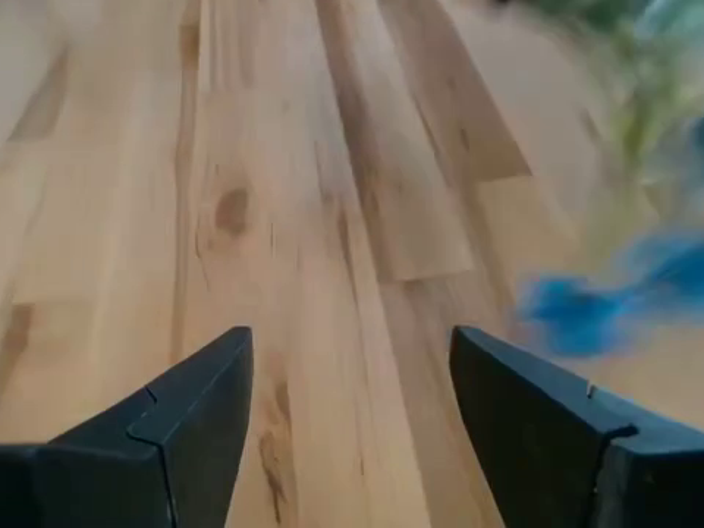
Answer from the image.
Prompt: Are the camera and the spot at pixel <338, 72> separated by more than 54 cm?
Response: No

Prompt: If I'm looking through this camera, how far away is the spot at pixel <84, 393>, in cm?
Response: Roughly 19.3 cm

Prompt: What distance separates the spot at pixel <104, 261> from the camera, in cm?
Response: Roughly 23.1 cm

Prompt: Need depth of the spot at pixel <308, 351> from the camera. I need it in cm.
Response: Roughly 19.9 cm

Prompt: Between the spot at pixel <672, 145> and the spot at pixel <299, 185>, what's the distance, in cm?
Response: Roughly 19.1 cm

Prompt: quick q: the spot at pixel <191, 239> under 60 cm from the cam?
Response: Yes

